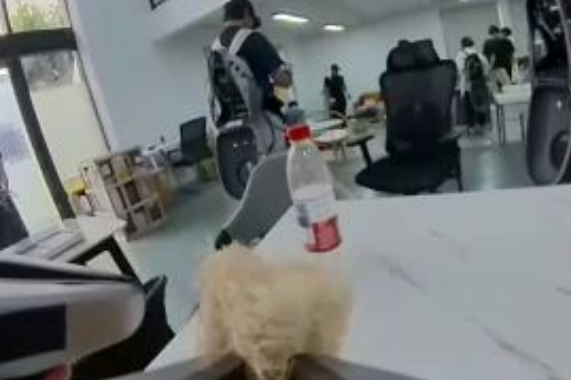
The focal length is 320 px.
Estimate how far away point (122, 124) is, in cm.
409.0
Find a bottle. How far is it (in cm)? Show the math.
Position in the image: (315, 194)
Endpoints: (298, 125), (324, 254)
Size in the image = √((324 - 298)² + (254 - 125)²) = 132 px
Physical size ≈ 19.0 cm
Distance = focal length × physical size / size in the image = 320 × 19.0 / 132 = 46.1 cm
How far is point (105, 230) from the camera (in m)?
1.039
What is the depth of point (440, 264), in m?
0.421
